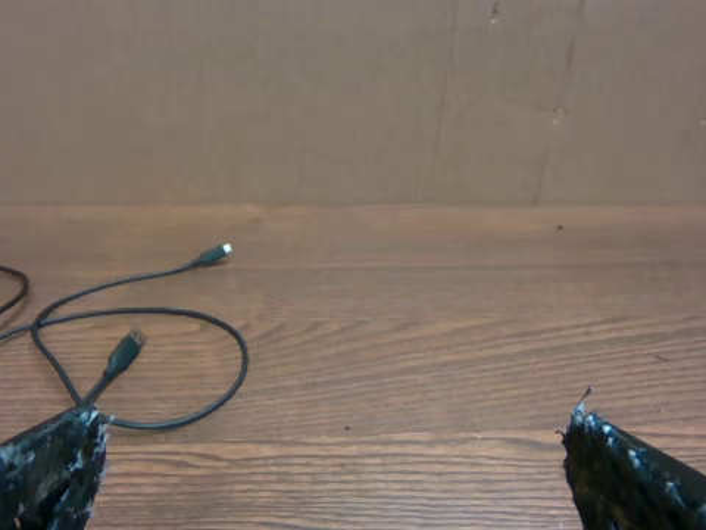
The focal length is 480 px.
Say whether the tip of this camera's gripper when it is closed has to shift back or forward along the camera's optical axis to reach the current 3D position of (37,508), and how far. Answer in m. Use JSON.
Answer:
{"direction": "back", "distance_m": 0.019}

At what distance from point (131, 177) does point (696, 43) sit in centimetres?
69.7

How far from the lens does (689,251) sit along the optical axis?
539mm

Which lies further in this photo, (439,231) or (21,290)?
(439,231)

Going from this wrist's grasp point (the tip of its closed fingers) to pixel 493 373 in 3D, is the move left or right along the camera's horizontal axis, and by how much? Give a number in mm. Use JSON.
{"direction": "right", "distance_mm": 107}

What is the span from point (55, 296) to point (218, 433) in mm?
230

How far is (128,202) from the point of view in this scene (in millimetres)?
602

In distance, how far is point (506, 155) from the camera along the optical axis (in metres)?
0.614

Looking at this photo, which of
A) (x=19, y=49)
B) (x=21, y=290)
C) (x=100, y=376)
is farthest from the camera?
(x=19, y=49)

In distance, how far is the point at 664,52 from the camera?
568mm

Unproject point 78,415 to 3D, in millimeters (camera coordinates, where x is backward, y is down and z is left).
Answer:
(-86, 28, 51)

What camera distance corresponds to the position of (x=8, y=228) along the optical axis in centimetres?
52.6

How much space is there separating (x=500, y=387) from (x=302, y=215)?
1.081 feet

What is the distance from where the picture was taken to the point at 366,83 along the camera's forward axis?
1.830 ft

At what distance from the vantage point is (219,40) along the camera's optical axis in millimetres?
524

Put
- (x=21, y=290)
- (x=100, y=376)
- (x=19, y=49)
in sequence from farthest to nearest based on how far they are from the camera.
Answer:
(x=19, y=49)
(x=21, y=290)
(x=100, y=376)

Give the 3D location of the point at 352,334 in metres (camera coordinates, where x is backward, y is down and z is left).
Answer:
(-0.389, 0.057, 0.001)

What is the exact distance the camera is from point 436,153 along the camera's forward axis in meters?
0.605

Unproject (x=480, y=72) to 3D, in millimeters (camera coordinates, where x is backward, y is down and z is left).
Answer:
(-563, -226, -149)

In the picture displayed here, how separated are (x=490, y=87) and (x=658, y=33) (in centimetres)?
20.0

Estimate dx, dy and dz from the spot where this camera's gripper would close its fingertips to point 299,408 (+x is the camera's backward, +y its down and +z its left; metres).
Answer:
(-0.224, 0.062, 0.033)

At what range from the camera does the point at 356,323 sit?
0.403 meters

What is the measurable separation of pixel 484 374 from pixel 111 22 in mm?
519

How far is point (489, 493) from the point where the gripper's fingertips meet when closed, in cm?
21.5

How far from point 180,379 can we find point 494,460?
218 millimetres

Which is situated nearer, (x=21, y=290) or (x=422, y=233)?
(x=21, y=290)

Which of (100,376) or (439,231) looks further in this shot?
(439,231)
